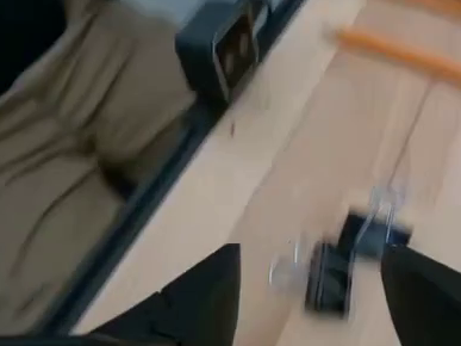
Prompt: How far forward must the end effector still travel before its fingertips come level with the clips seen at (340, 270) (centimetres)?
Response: 6 cm

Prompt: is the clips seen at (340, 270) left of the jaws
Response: No

